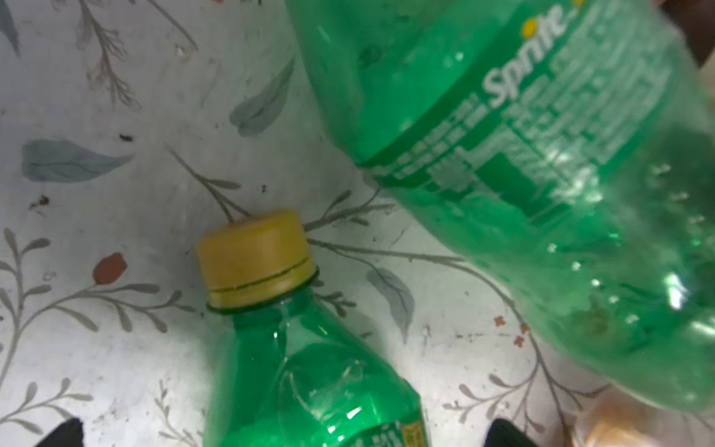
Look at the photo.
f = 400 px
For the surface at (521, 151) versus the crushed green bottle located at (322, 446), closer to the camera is the surface at (521, 151).
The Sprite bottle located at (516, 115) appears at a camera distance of 0.073 m.
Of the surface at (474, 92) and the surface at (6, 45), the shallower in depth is the surface at (474, 92).
